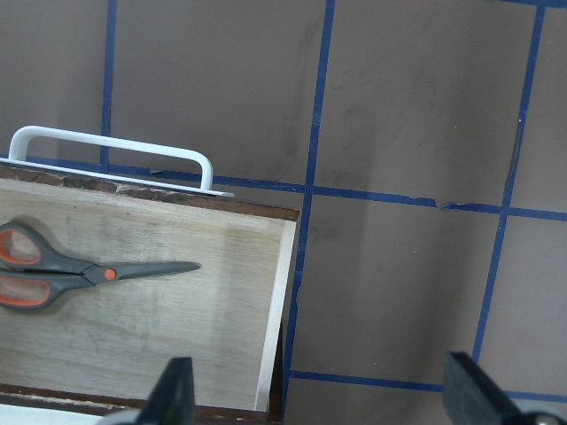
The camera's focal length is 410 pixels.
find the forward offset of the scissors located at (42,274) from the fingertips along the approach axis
Close to 19.9 cm.

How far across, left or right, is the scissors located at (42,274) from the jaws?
About 22.6 cm left.

